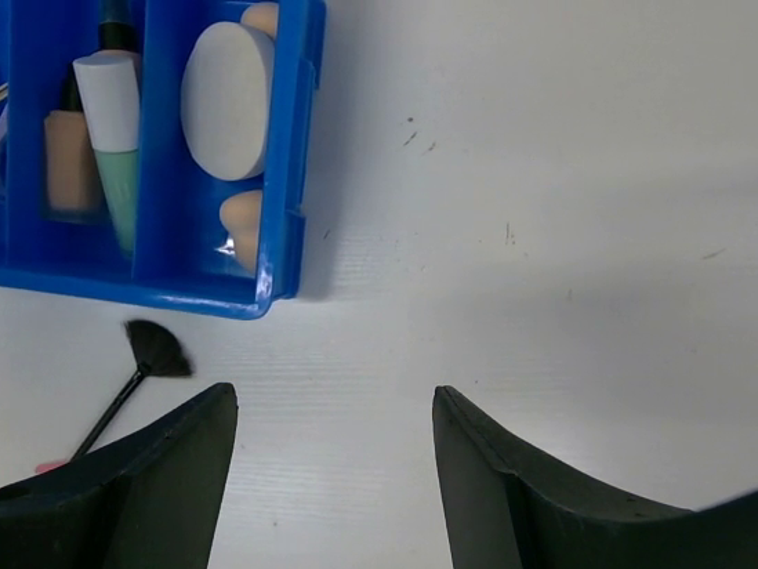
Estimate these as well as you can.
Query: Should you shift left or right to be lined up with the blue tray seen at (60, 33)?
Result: Left
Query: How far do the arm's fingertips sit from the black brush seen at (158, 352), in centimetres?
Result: Roughly 26.8 cm
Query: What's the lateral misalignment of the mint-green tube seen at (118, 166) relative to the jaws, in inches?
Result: Left: 5.2 in
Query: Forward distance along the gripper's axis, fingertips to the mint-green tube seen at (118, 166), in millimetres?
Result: Roughly 189 mm
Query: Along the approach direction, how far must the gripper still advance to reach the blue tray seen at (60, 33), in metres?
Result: Roughly 0.269 m
